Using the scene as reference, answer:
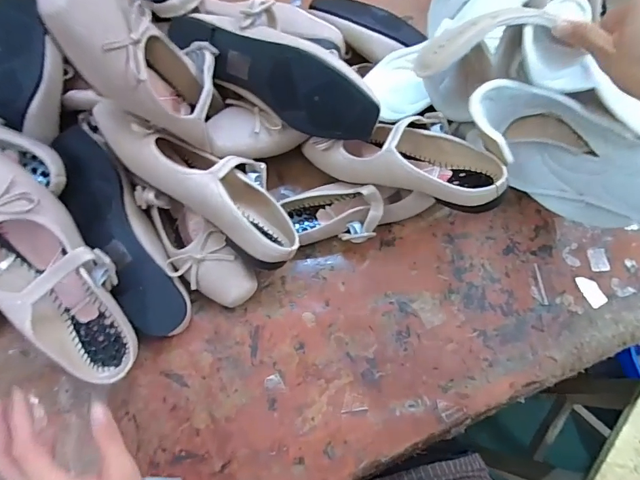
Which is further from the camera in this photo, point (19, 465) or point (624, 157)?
point (624, 157)

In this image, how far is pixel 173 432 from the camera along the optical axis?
41.1 cm

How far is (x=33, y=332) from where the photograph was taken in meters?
0.358

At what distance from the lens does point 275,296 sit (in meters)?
0.463

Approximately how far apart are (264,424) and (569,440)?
95.5cm

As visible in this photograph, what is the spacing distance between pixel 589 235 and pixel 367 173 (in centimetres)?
29.5

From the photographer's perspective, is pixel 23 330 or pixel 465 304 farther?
pixel 465 304

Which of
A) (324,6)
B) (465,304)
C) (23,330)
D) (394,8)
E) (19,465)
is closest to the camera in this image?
(19,465)

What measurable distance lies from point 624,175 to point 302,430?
426mm

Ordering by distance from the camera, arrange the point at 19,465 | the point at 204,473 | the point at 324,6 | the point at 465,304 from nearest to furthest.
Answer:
the point at 19,465
the point at 204,473
the point at 465,304
the point at 324,6

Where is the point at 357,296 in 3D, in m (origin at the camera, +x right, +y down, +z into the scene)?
(0.043, 0.065, 0.469)

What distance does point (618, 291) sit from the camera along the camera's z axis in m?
0.485

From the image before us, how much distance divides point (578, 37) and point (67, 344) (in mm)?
537

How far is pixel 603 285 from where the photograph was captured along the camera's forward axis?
483mm

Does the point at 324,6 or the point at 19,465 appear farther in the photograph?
the point at 324,6

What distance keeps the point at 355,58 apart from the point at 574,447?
3.446 feet

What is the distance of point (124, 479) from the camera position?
0.311 metres

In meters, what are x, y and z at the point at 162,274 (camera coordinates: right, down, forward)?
(-0.162, 0.035, 0.419)

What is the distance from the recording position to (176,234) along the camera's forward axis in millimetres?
473

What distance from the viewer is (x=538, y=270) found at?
0.487 m

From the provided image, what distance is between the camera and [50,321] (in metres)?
0.381

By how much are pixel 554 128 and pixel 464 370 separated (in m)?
0.291

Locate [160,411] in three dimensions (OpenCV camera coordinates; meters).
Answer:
(-0.164, 0.177, 0.417)
